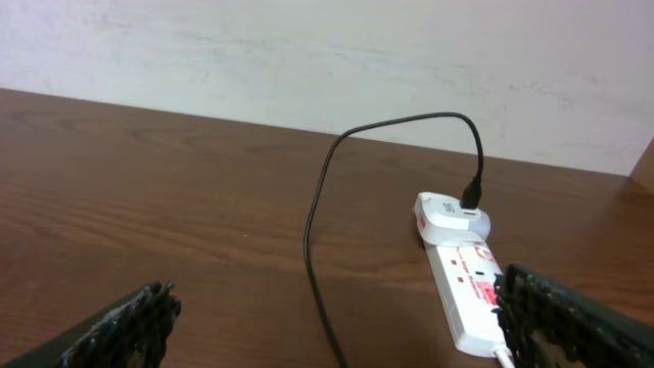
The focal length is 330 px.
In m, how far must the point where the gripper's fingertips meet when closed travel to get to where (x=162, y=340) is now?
0.048

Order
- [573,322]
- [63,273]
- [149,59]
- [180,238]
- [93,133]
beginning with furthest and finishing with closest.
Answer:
[149,59], [93,133], [180,238], [63,273], [573,322]

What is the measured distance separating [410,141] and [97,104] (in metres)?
0.582

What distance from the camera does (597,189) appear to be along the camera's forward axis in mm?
545

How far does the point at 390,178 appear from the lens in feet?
1.628

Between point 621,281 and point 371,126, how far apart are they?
1.275 ft

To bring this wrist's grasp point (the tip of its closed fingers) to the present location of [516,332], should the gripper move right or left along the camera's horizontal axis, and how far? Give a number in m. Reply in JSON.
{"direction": "right", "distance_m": 0.047}

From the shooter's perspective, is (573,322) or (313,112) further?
(313,112)

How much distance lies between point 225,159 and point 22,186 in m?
0.233

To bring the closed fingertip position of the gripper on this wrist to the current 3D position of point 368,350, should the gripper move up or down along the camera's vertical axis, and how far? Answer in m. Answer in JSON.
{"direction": "down", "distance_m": 0.096}

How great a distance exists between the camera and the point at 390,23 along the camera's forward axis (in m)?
0.507

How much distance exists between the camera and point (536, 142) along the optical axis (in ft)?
1.939

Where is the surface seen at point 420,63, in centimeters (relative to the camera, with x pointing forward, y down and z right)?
(53.4, -19.1, 15.6)

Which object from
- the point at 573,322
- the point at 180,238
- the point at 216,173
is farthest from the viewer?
the point at 216,173

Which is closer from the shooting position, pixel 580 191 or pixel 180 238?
pixel 180 238

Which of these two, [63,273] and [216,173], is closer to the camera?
[63,273]

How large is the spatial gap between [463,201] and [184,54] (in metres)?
0.494

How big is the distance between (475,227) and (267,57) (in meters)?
0.412

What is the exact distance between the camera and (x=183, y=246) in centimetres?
32.9

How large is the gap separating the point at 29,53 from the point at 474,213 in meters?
0.759

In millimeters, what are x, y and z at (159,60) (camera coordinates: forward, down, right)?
(564, -208, -281)

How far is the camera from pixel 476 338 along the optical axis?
25.6 centimetres

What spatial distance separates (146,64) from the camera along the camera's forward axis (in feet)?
1.869

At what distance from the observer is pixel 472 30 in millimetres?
506

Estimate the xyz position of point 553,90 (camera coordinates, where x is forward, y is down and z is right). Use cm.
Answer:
(54.5, -15.3, 38.1)

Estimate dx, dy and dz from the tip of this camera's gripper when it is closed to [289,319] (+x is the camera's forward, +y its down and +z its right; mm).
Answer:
(179, 78, -28)

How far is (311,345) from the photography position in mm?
256
